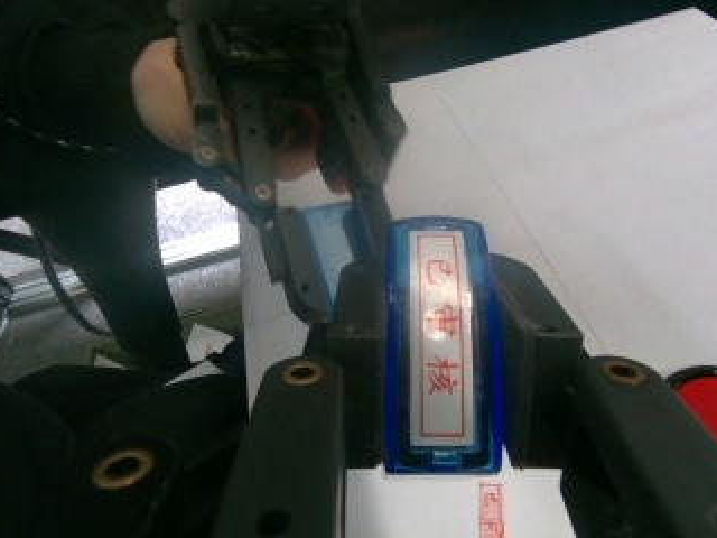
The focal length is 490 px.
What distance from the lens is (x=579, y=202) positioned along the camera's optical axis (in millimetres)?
336

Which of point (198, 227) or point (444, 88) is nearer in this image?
point (444, 88)

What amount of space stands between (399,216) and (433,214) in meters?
0.03

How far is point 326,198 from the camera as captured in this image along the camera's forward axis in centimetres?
38.5

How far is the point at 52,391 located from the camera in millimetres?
344

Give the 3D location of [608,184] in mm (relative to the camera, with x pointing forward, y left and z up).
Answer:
(341, -181, 61)

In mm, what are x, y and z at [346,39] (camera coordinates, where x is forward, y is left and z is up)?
(192, 5, 91)

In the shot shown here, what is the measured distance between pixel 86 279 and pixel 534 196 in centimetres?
39.3

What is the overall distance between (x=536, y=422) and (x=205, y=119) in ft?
0.49

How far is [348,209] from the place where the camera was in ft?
0.60

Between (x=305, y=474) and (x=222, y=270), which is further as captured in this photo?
(x=222, y=270)

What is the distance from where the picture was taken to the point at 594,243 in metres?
0.31

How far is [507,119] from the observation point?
0.41 metres

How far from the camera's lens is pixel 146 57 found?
0.779 ft

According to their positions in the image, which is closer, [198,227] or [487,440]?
[487,440]

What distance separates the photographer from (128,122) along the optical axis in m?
0.26

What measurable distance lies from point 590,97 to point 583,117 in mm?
31

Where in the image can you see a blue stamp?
(438, 346)
